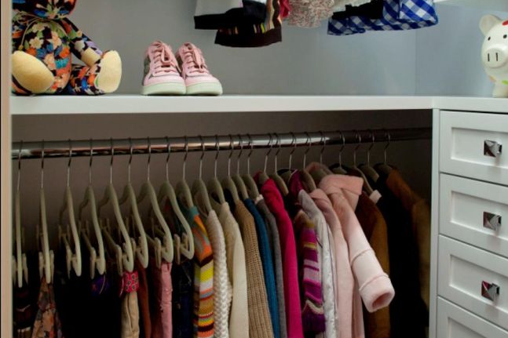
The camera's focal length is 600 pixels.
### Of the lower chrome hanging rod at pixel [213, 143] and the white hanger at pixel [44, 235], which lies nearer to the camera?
The white hanger.

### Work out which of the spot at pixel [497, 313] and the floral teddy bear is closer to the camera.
The floral teddy bear.

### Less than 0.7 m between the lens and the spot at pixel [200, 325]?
Nope.

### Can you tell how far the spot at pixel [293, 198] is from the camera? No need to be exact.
Roughly 1.7 m.

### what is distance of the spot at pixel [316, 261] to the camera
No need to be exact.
Roughly 1.5 m.

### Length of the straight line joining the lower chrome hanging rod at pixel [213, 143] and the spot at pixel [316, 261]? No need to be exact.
Roughly 0.4 m.

